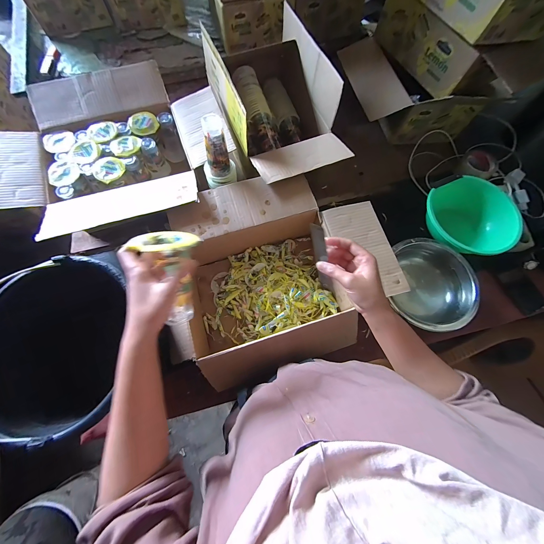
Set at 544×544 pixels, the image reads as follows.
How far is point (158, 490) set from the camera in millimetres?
254

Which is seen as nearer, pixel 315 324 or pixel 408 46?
pixel 315 324

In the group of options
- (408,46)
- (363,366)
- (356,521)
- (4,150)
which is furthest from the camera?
(408,46)

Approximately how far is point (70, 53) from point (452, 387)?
1.431 meters

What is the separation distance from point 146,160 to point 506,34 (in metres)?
0.906

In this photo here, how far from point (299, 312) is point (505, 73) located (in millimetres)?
878

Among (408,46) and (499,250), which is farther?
(408,46)

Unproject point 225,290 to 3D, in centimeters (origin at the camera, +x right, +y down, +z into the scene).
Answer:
(-11.6, 4.5, 60.9)

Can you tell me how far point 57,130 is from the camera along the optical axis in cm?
62.7

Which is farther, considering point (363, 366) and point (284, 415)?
point (363, 366)

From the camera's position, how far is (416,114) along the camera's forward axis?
2.283 feet

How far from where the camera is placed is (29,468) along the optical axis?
0.900 m

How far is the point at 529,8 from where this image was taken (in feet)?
1.685

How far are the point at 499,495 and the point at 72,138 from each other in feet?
3.098

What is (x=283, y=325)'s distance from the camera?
1.887 ft

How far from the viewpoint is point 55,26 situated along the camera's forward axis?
2.825ft

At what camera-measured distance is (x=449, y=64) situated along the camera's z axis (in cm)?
62.4

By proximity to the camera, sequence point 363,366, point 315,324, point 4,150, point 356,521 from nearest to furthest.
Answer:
1. point 356,521
2. point 363,366
3. point 315,324
4. point 4,150

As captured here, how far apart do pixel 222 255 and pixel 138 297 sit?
346 millimetres

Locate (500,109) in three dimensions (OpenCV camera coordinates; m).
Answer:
(0.745, -0.529, 0.795)

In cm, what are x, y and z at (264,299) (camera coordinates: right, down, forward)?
(-1.7, 6.4, 57.8)

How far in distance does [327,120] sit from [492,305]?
65.9 centimetres

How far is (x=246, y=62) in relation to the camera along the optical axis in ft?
2.557
